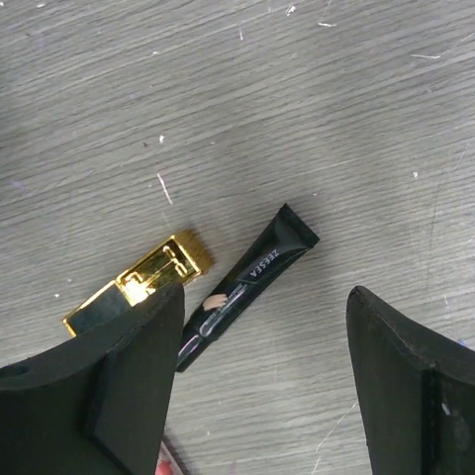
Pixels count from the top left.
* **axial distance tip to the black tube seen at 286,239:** 5 centimeters.
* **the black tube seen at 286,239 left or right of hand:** Right.
